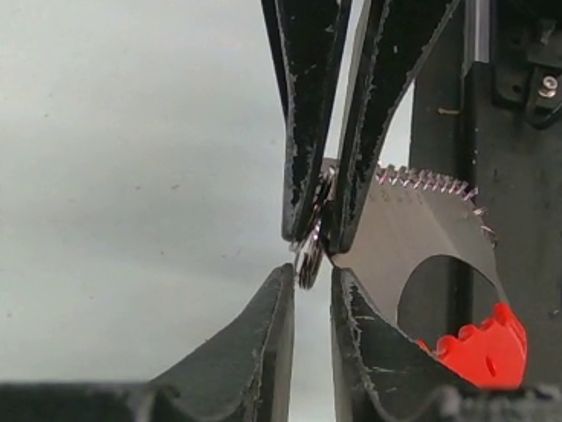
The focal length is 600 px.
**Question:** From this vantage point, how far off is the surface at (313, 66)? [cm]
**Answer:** The distance from the camera to the surface at (313, 66) is 12 centimetres.

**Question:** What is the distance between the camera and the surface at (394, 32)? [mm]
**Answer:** Along the camera's viewing axis, the surface at (394, 32) is 113 millimetres out.

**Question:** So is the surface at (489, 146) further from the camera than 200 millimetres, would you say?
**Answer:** yep

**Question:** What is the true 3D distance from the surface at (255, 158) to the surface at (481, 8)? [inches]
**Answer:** The estimated distance from the surface at (481, 8) to the surface at (255, 158) is 8 inches.

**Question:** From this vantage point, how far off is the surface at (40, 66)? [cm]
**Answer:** In this image, the depth of the surface at (40, 66) is roughly 37 centimetres.

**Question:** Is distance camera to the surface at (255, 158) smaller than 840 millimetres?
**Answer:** yep

